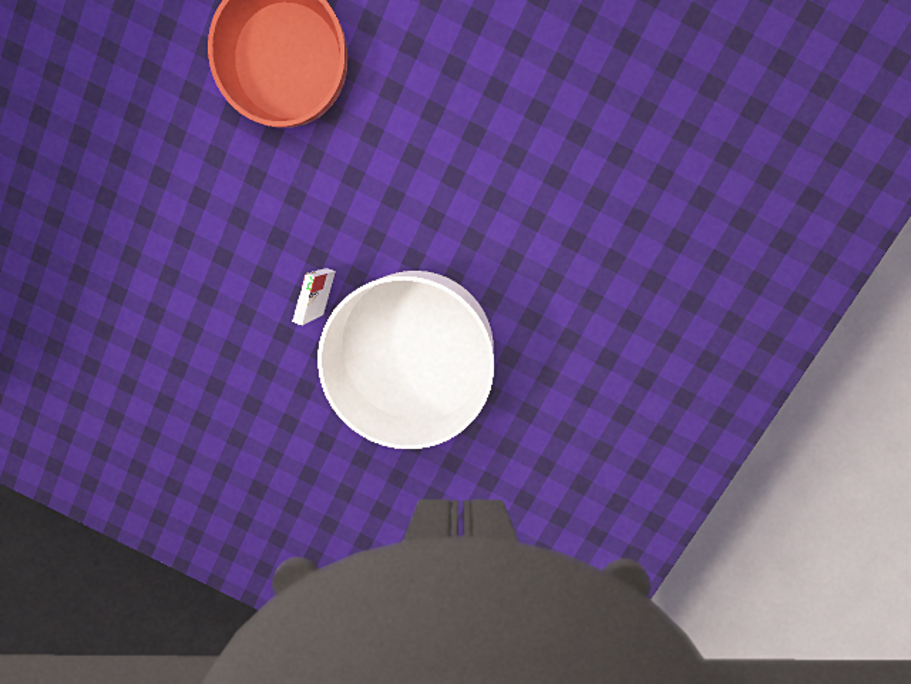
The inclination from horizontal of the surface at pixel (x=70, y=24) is 0 deg.
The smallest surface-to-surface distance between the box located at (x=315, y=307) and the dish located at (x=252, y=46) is 0.120m.
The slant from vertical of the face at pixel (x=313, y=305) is 1 deg.
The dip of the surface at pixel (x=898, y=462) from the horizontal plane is 90 deg.
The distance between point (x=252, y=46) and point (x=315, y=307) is 0.228m.
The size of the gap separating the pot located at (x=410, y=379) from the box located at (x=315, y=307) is 0.020m.
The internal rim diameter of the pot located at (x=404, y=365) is 0.139m.
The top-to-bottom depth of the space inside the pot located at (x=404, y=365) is 0.063m.
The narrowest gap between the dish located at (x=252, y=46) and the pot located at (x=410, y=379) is 0.142m.
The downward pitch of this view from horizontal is 78 deg.
